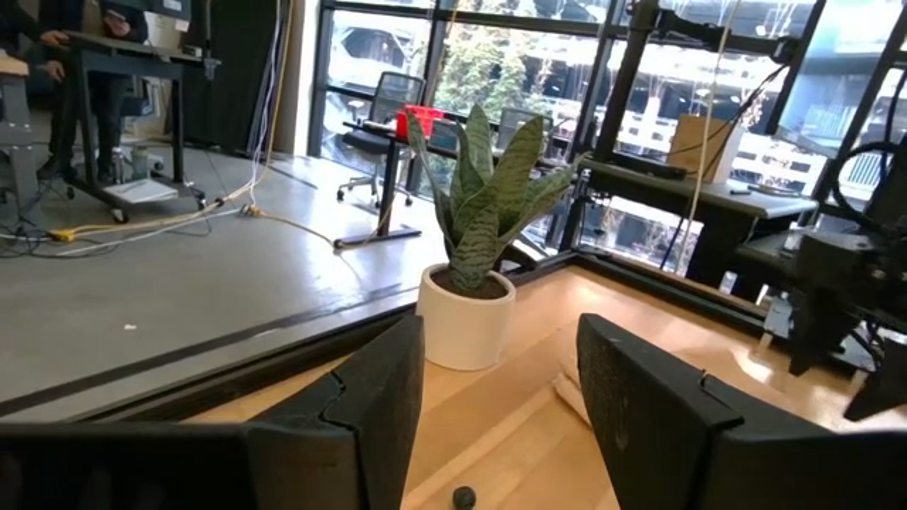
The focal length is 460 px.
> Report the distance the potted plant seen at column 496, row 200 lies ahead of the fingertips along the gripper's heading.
about 307 millimetres
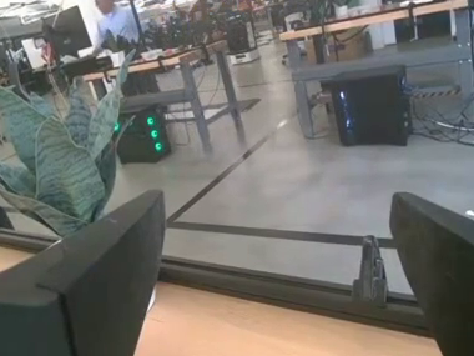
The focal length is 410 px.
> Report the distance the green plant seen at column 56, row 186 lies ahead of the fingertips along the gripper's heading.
about 185 millimetres
